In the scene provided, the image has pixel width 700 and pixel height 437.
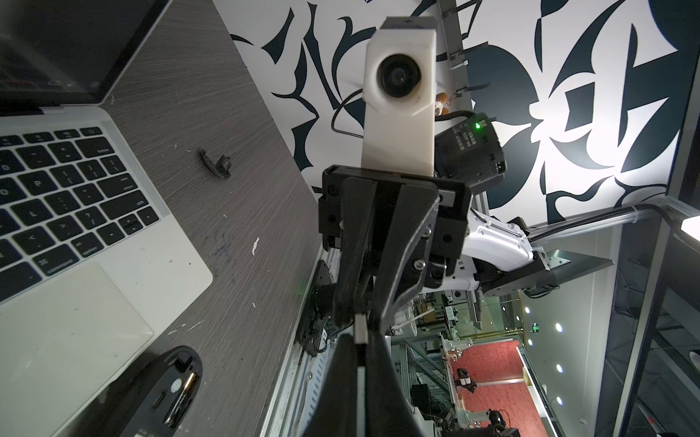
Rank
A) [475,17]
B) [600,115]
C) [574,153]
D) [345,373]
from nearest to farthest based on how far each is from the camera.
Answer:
1. [345,373]
2. [475,17]
3. [600,115]
4. [574,153]

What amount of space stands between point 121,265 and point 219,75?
36.7 cm

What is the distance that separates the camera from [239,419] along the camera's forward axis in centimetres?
31.5

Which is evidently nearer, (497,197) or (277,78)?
(277,78)

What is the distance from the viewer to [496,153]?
197mm

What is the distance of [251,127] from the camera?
514 mm

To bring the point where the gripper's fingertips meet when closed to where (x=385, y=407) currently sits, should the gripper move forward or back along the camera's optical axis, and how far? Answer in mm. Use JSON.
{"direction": "back", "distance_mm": 33}

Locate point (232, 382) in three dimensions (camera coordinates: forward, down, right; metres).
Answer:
(0.319, 0.210, -0.162)

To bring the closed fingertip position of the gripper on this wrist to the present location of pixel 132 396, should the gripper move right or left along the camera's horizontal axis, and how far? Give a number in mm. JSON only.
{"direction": "left", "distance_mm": 190}

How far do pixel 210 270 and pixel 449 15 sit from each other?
0.646 meters

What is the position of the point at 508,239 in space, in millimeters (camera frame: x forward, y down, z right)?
(356, 39, 220)

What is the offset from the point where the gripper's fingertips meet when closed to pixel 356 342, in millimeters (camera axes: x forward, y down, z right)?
(-10, -8, 0)

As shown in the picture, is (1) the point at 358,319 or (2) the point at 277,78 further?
(2) the point at 277,78

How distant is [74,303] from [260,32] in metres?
0.612

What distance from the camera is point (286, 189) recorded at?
1.902ft

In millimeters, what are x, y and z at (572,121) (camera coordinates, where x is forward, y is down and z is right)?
(596, -203, 527)

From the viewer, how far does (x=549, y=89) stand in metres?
0.572

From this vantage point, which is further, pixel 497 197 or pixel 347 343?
pixel 497 197

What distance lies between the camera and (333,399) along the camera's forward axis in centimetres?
6.5

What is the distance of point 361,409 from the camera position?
0.210ft

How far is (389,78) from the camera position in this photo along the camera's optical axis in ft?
0.378

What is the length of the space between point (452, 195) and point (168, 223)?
315 mm

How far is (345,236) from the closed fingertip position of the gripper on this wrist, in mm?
44

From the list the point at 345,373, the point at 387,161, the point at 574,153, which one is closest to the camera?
the point at 345,373

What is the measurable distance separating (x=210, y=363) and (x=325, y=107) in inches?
22.53

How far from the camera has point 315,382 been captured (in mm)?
475
